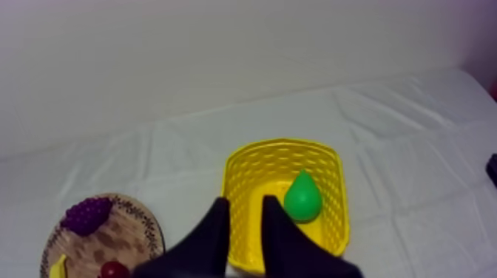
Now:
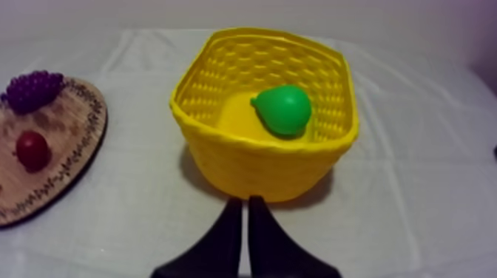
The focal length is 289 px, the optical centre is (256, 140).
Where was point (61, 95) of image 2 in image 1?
[112, 212]
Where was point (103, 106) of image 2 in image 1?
[154, 223]
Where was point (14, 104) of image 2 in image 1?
[77, 231]
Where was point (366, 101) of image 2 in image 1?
[365, 158]
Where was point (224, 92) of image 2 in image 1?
[247, 191]
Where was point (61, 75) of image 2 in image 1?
[107, 198]
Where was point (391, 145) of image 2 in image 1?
[388, 200]
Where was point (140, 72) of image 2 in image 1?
[171, 176]
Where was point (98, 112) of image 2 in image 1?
[152, 228]
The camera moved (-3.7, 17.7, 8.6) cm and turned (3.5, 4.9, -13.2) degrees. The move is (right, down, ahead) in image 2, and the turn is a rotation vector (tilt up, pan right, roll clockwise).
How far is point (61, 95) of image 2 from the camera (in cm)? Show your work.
In image 1: (112, 212)
Lens distortion: too large to triangulate
Estimated depth ≈ 39.7 cm
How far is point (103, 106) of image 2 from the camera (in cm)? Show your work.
In image 1: (154, 223)
Lens distortion: too large to triangulate
Estimated depth ≈ 37.6 cm
